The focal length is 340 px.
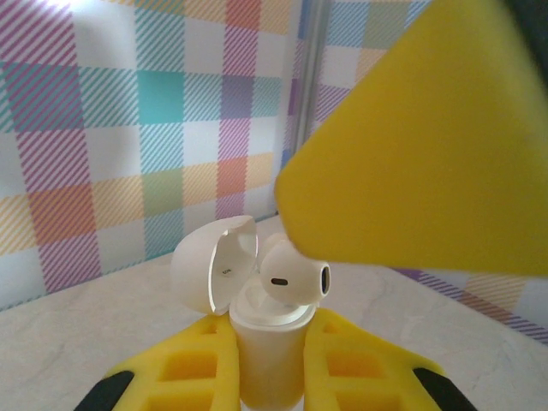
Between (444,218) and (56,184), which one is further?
(56,184)

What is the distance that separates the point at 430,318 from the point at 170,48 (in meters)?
0.644

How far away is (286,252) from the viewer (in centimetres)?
8.2

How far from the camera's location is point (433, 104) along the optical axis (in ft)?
0.119

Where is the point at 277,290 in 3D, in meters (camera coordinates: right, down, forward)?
(0.002, 0.020, 0.078)

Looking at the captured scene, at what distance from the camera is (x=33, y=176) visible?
479 millimetres

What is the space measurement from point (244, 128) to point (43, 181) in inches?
15.99

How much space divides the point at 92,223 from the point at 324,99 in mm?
587

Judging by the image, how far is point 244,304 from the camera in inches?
3.09

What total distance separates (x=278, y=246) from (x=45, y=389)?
1.481 feet

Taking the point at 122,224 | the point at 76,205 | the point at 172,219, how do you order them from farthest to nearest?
the point at 172,219 > the point at 122,224 > the point at 76,205

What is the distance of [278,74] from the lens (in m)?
0.773

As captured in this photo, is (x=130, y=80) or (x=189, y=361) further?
(x=130, y=80)

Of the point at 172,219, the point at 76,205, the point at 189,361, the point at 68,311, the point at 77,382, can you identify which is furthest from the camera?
the point at 172,219

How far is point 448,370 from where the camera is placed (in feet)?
1.580

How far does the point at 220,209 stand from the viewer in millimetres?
781

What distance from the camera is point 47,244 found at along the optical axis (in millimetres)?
523

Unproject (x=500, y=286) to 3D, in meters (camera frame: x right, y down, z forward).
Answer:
(0.452, 0.156, 0.650)

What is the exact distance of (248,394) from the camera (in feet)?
0.262

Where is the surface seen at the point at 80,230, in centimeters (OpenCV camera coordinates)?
(-31.3, 4.0, 55.6)

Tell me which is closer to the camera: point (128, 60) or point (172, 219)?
point (128, 60)

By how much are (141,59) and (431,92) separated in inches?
23.25

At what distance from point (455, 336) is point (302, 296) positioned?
1.936 feet
